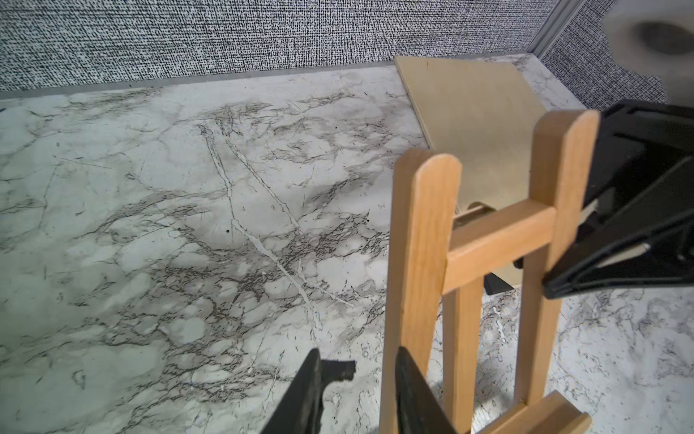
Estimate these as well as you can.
The easel: how far in front of the fingers, along the direction the hand points in meters? Number only.
0.011
Determine if the easel is positioned left of the end effector.
no
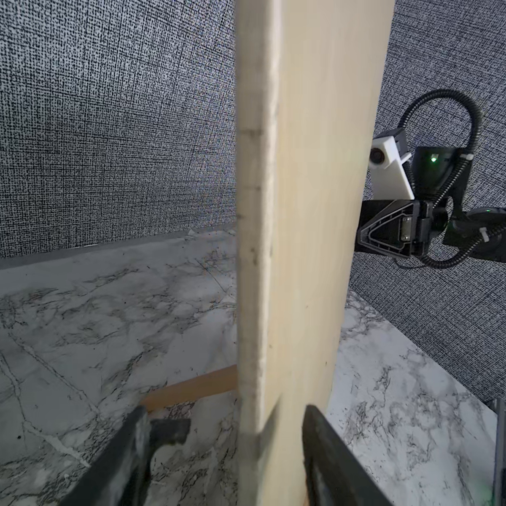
Determine if the large pale rectangular plywood board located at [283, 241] is positioned left of the end effector.
no
